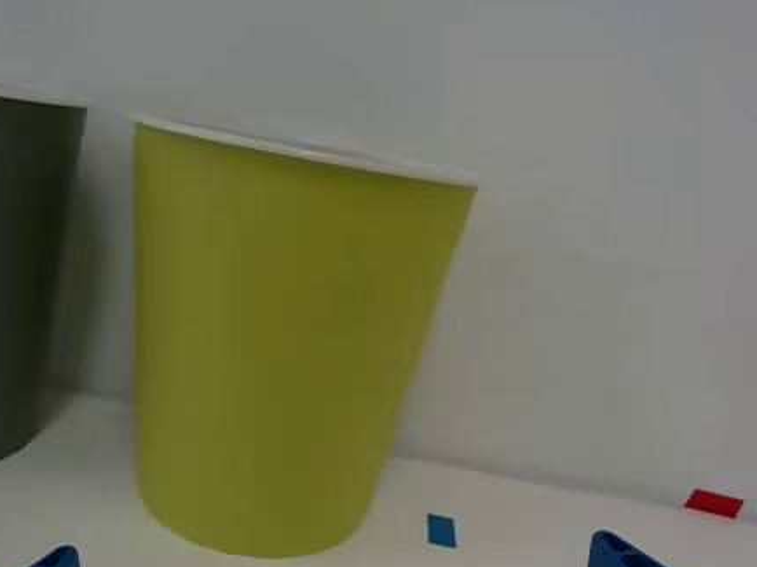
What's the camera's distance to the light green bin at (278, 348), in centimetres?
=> 34.9 centimetres.
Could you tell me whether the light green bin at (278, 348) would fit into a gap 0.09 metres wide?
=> Nope.
